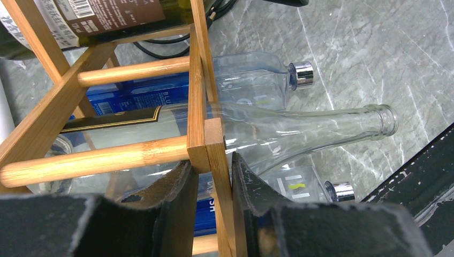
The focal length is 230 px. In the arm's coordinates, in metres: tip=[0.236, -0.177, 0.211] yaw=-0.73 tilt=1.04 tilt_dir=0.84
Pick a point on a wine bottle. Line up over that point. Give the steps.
Wine bottle: at (270, 135)
Going straight down, the gripper lands at: (216, 157)
Error right in the image ~ 0.042 m
Error up in the image ~ 0.020 m
Image right, in the arm's axes = (cos(yaw), sin(yaw)) = (cos(-0.73), sin(-0.73)) = (0.745, -0.667)
Image up, in the arm's axes = (-sin(yaw), cos(yaw)) = (0.667, 0.745)
Move = error right * image right + error up * image up = 0.042 * (0.745, -0.667) + 0.020 * (0.667, 0.745) = (0.045, -0.013) m
New position = tip + move = (0.236, -0.177) + (0.045, -0.013) = (0.281, -0.190) m
Length of the move = sqrt(0.045**2 + (-0.013)**2) = 0.047 m
Lined up already (within 0.02 m)? 0.047 >= 0.02, so no
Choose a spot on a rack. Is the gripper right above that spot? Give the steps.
Rack: at (27, 169)
Going straight down, the gripper lands at: (216, 157)
Error right in the image ~ -0.092 m
Error up in the image ~ -0.008 m
Image right, in the arm's axes = (cos(yaw), sin(yaw)) = (cos(-0.73), sin(-0.73)) = (0.745, -0.667)
Image up, in the arm's axes = (-sin(yaw), cos(yaw)) = (0.667, 0.745)
Move = error right * image right + error up * image up = -0.092 * (0.745, -0.667) + (-0.008) * (0.667, 0.745) = (-0.074, 0.055) m
New position = tip + move = (0.236, -0.177) + (-0.074, 0.055) = (0.162, -0.122) m
Length of the move = sqrt((-0.074)**2 + 0.055**2) = 0.092 m
Lined up (within 0.02 m)? 0.092 >= 0.02, so no
